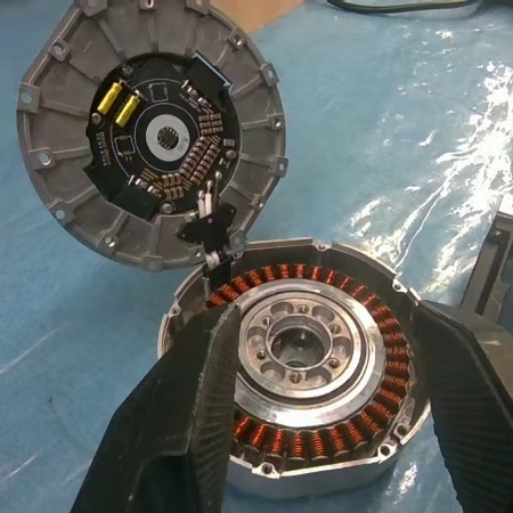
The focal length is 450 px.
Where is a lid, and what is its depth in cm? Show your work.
Pixel: (151, 99)
Endpoints: (18, 135), (284, 135)
Size in pixels = 284 - 18 = 266 px
Real size ~ 9.1 cm
Depth = focal length * real size / size in pixels = 450 * 9.1 / 266 = 15.4 cm
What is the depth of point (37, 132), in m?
0.131
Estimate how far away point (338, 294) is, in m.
0.170
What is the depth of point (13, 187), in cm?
24.5
